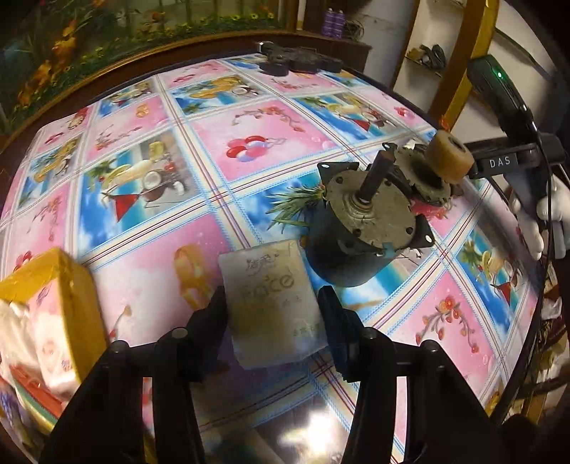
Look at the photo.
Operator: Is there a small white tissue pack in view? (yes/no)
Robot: Yes.
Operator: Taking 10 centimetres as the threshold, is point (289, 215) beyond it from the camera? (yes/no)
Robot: Yes.
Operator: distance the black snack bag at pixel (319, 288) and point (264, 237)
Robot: No black snack bag in view.
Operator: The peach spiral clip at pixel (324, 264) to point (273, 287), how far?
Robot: Can't see any peach spiral clip.
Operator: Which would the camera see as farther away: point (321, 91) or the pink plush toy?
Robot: Not in view.
